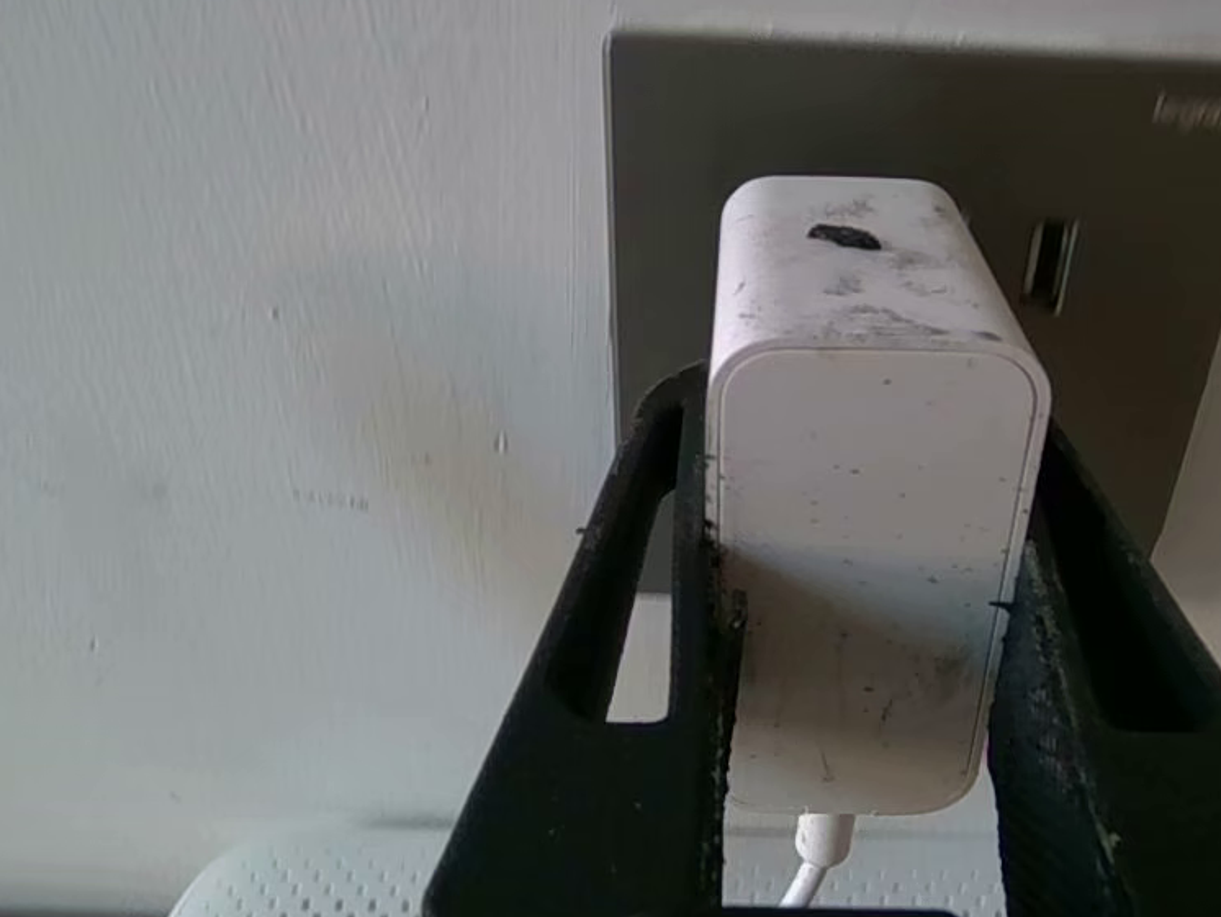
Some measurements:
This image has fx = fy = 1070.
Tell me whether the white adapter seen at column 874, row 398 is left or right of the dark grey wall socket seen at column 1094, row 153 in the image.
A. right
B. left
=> B. left
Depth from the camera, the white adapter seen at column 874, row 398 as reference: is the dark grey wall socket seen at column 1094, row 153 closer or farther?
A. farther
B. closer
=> A. farther
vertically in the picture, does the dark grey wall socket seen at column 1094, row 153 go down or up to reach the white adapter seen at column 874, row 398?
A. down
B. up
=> A. down
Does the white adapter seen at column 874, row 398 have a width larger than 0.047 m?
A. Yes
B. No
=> B. No
